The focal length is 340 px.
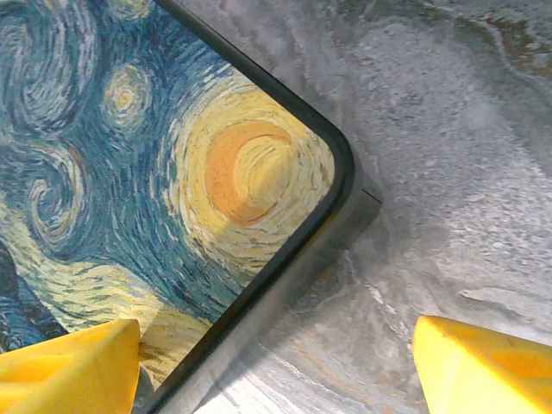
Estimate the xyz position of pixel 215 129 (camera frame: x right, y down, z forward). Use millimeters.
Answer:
(-16, -21, 89)

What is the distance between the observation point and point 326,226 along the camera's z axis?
80mm

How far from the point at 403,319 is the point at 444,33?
0.127m

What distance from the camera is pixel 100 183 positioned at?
104 millimetres

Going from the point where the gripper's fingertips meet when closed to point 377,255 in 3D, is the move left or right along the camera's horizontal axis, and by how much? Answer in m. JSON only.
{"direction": "right", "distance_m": 0.044}

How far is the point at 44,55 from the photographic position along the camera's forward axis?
118 millimetres

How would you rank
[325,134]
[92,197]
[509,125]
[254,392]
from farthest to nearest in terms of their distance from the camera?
[254,392]
[509,125]
[92,197]
[325,134]

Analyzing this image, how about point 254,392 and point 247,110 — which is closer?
point 247,110

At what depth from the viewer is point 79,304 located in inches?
4.13

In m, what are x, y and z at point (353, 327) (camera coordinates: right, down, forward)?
(0.035, 0.055, 0.154)

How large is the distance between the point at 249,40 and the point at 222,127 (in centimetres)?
12.2

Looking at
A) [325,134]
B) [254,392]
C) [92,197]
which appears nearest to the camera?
[325,134]

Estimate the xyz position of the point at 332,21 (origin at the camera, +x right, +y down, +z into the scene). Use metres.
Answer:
(0.028, -0.094, 0.168)

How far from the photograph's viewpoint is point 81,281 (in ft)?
0.345

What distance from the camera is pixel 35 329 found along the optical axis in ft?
0.366

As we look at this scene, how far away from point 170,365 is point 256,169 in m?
0.058

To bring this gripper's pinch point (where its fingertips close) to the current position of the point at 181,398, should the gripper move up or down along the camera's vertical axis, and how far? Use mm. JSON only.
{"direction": "down", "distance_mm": 21}

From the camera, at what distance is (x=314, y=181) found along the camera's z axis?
0.261 ft

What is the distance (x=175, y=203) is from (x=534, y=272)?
13.4 centimetres

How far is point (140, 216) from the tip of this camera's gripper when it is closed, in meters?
0.052

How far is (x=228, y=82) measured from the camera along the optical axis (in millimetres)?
88

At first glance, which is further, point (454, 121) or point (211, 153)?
point (454, 121)

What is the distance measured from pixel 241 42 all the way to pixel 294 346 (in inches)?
6.50

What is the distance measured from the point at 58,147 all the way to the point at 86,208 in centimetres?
2.6

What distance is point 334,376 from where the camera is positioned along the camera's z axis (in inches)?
6.13

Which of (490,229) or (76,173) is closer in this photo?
(76,173)

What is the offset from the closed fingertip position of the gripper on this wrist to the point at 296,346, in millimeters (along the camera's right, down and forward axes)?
(8, 32, 71)
